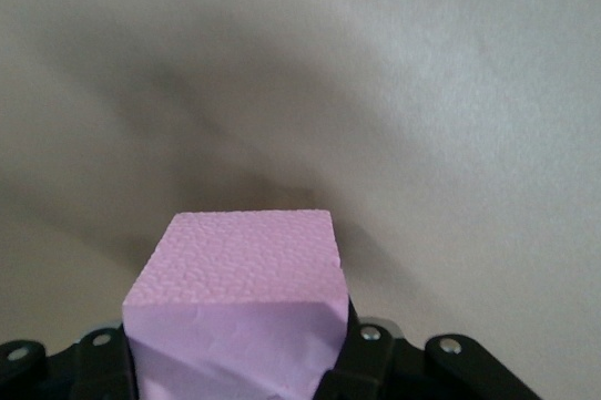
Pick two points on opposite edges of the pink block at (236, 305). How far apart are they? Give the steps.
Physical size ≈ 5.7 cm
Edge pixels: (123, 305), (347, 305)
Size in the image = 347 - 123 = 224 px
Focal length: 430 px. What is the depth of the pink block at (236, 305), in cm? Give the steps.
Distance = focal length · physical size / size in the image = 430 · 5.7 / 224 = 10.9 cm
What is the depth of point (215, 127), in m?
0.19
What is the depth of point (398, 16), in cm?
16.8
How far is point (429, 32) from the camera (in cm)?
16.7
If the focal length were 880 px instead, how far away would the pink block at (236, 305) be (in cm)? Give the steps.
Distance = focal length · physical size / size in the image = 880 · 5.7 / 224 = 22.4 cm
